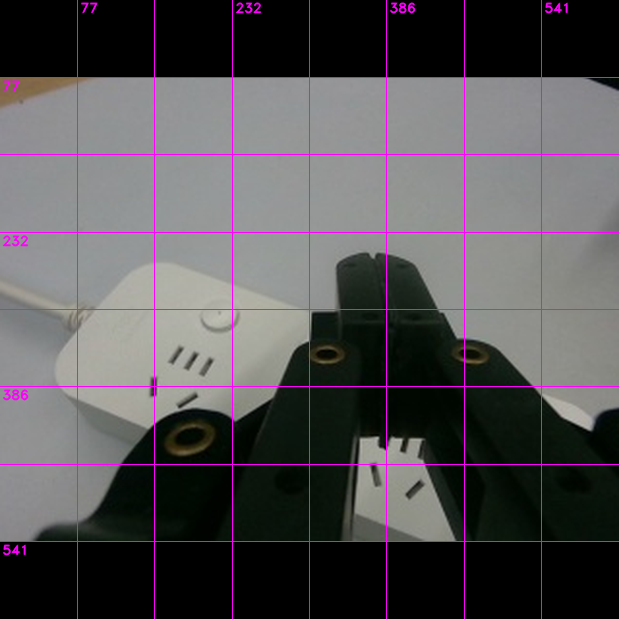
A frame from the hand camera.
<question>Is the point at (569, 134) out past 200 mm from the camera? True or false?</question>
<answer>True.</answer>
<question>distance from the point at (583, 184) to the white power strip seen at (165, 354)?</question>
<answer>308 mm.</answer>
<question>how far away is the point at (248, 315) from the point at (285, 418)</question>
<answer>116 mm.</answer>
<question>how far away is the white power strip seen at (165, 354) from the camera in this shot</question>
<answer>163 mm.</answer>
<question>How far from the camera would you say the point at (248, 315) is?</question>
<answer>176 mm.</answer>
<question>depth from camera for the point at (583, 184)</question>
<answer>294 mm.</answer>
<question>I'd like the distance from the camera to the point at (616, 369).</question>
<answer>202 mm.</answer>
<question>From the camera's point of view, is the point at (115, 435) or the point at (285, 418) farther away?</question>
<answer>The point at (115, 435).</answer>
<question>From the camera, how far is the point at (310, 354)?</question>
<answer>77 mm.</answer>
